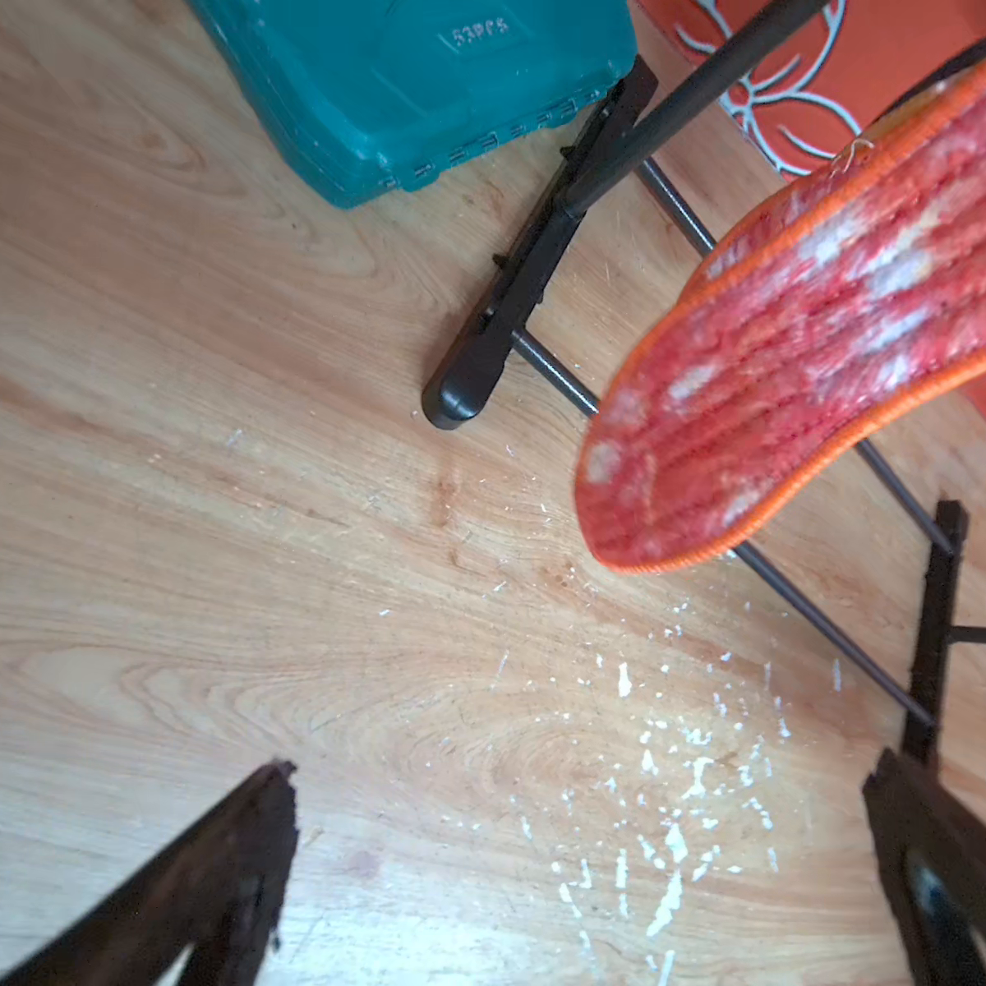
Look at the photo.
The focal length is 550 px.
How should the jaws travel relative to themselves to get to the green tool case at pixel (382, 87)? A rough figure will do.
Shift 83mm to the left, 123mm up and 240mm forward.
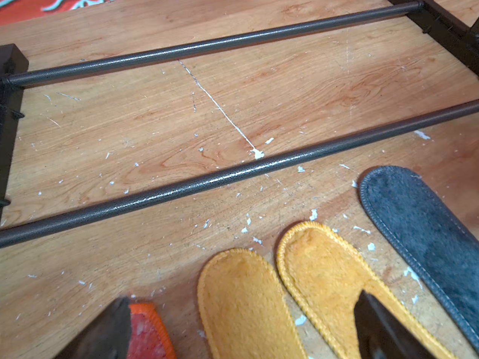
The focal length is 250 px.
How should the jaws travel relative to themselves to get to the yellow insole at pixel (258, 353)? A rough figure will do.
Shift 16mm to the right, 90mm down and 34mm forward.
